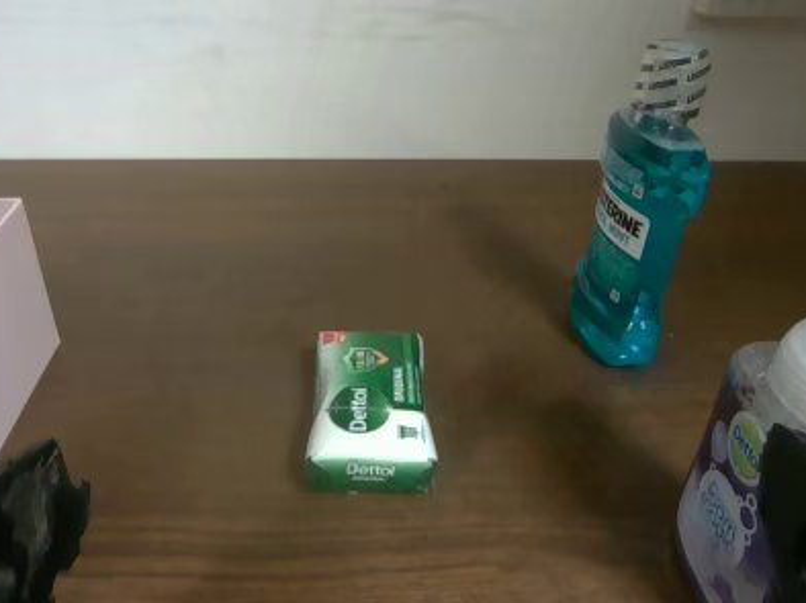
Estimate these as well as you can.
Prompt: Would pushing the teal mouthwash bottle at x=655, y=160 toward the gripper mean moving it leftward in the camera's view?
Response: Yes

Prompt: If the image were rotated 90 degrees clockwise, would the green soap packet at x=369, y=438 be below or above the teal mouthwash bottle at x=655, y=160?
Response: Above

